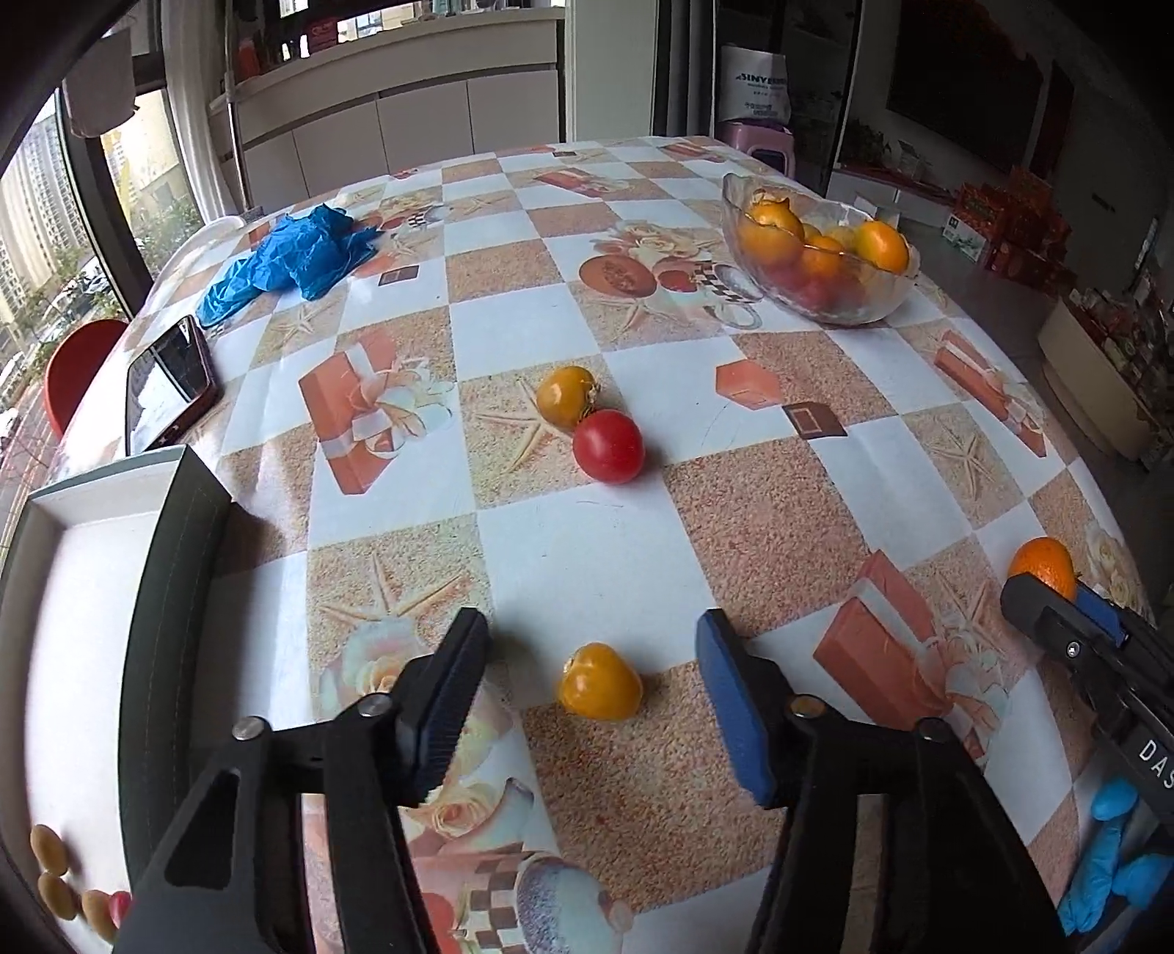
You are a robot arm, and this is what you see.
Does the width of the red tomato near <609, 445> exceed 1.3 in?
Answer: no
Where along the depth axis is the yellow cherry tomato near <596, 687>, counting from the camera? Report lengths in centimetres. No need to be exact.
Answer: Close to 10 cm.
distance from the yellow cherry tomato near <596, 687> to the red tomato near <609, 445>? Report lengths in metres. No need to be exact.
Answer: They're about 0.07 m apart.
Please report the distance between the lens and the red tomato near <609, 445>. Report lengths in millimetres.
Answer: It's roughly 140 mm from the lens.
